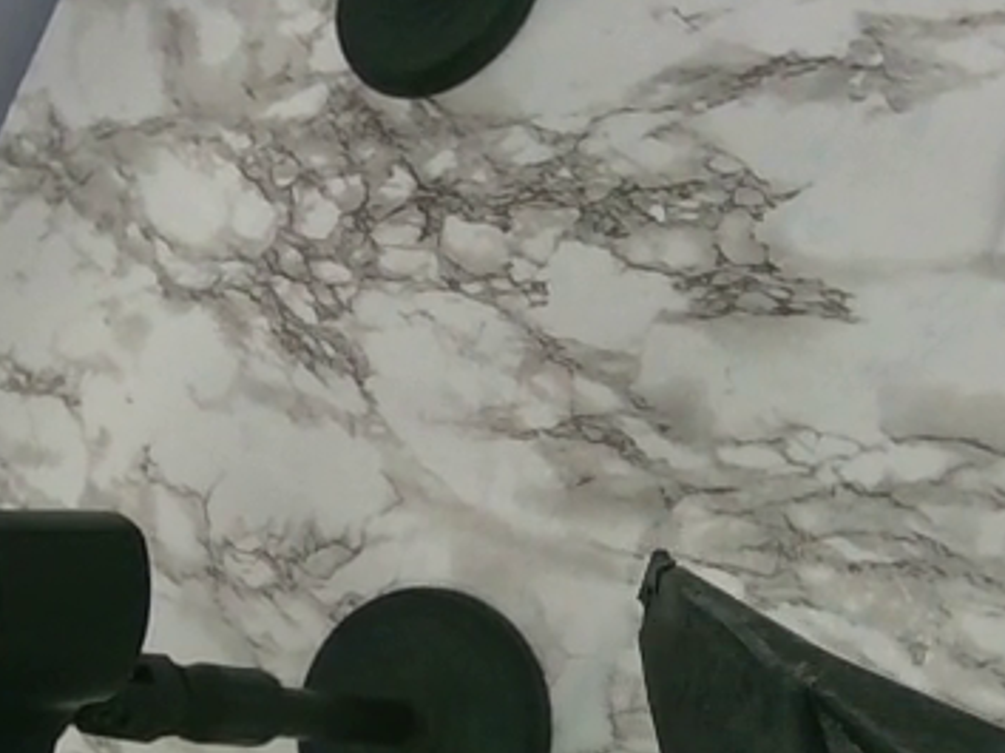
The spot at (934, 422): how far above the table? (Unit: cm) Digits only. 0.0
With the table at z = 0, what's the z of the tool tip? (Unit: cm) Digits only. 28.0
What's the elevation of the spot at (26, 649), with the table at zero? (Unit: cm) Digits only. 23.9
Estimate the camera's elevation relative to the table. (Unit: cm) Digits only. 40.1
